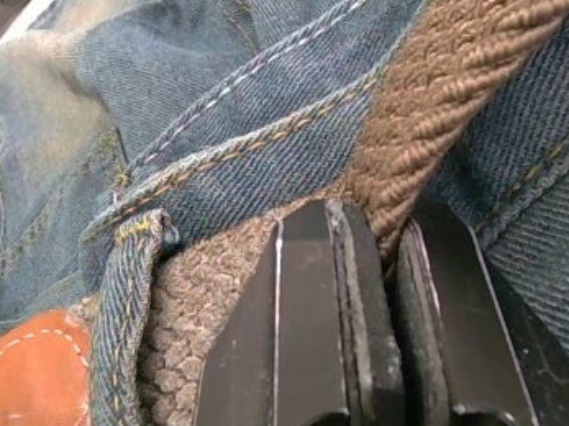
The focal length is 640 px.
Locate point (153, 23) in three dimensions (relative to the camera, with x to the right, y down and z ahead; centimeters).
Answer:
(-4.5, -6.6, 22.3)

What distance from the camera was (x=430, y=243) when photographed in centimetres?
7.6

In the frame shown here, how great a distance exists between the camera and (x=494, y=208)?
0.320 ft

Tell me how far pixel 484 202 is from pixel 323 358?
1.89 inches

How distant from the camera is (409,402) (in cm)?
6.5

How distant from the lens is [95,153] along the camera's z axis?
22.8 centimetres

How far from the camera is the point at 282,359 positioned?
0.063 metres

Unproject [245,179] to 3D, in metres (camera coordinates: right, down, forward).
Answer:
(-0.008, -0.007, 0.126)

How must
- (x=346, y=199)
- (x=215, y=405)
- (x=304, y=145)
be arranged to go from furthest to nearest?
(x=304, y=145) > (x=346, y=199) > (x=215, y=405)

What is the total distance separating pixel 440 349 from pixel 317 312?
13mm

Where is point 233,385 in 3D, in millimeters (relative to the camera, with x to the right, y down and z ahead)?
(-5, 17, 63)

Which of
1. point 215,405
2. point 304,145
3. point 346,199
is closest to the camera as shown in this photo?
point 215,405

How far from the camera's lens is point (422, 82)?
0.082 m

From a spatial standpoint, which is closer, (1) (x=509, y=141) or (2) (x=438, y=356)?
(2) (x=438, y=356)

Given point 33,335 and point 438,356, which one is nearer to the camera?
point 438,356

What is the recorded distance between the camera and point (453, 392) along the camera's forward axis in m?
0.058

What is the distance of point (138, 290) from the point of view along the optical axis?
0.109 meters

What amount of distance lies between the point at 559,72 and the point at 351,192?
0.035m

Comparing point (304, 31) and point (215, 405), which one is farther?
point (304, 31)

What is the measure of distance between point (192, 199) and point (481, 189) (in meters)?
0.057

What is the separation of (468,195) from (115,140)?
147 millimetres

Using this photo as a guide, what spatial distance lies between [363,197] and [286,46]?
0.061 metres

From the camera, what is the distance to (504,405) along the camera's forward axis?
0.057 m
